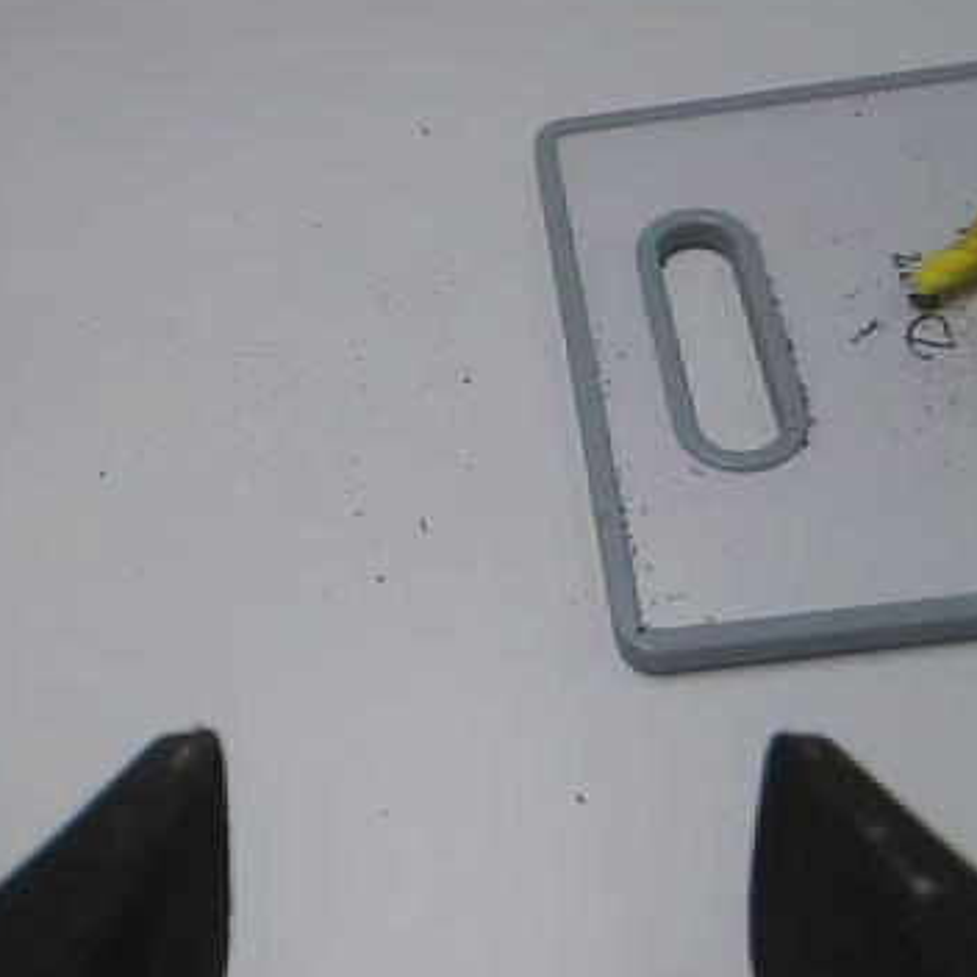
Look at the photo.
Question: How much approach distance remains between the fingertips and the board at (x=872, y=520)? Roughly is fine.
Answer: 26 cm

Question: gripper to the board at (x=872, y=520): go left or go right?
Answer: right

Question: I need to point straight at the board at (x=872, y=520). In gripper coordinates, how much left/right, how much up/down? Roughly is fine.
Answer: right 11 cm and down 7 cm

